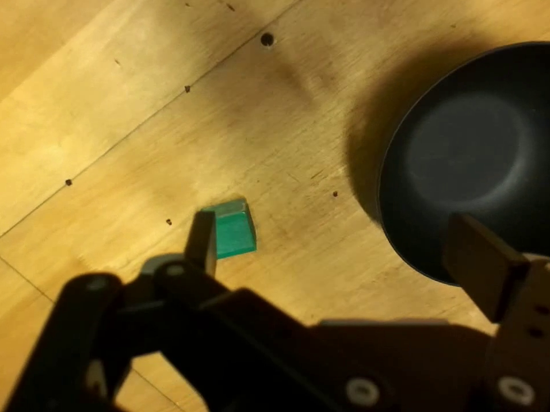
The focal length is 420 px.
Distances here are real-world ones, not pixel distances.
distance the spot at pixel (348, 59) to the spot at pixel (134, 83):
17.7 cm
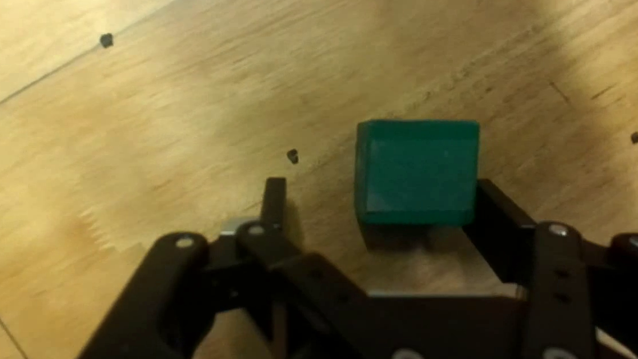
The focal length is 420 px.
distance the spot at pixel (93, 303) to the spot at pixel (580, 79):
22.8 cm
